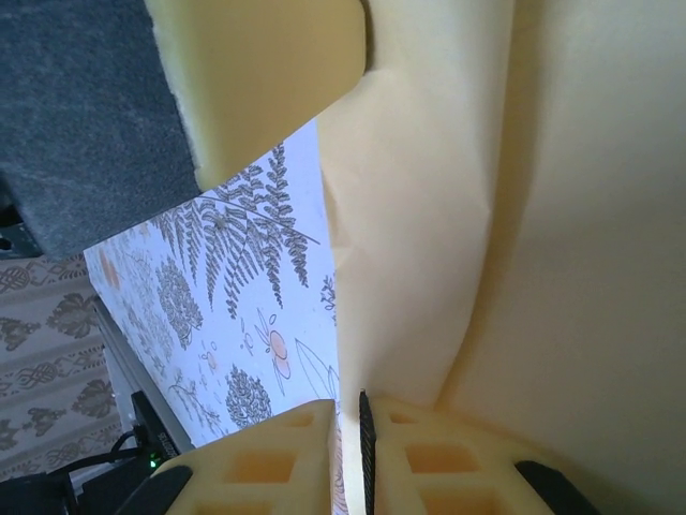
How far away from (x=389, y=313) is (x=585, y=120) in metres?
0.055

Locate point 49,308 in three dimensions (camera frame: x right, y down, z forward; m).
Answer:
(-0.391, 0.068, 0.545)

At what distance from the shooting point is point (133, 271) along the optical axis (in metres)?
0.307

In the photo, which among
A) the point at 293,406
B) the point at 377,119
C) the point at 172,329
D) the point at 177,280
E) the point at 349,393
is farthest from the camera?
the point at 172,329

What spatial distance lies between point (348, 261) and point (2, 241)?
69 millimetres

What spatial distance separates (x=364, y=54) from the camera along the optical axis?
79 mm

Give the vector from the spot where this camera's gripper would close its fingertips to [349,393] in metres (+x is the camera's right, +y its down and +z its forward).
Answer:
(0.000, 0.000, 0.018)

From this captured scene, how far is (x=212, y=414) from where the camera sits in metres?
0.232

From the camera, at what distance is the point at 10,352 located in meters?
0.530

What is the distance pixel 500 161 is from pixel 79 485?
39.5 centimetres

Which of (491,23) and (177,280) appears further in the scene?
(177,280)

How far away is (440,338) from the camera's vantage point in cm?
8.6

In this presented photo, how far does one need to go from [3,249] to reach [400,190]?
7.7 centimetres

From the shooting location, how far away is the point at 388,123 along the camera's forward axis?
0.083 metres

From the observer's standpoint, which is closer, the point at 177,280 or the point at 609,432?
the point at 609,432

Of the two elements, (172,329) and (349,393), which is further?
(172,329)

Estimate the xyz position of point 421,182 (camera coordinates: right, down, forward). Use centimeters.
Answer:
(1.4, -1.4, 8.0)

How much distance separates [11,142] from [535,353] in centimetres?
8.7

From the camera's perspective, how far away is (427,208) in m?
0.080

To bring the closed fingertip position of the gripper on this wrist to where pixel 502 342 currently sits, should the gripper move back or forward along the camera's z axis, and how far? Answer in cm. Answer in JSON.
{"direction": "back", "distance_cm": 1.9}

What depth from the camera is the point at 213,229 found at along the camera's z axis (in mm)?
164

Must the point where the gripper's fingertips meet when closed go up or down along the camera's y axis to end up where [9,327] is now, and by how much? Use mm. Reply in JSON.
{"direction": "down", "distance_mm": 53}

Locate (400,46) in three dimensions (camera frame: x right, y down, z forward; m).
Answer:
(0.010, -0.038, 0.074)

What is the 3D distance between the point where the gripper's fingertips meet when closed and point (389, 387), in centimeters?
1.2

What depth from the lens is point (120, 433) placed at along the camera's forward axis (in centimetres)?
66.1

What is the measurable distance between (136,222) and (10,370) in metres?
0.631

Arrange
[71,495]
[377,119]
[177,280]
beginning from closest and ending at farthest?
[377,119] < [177,280] < [71,495]
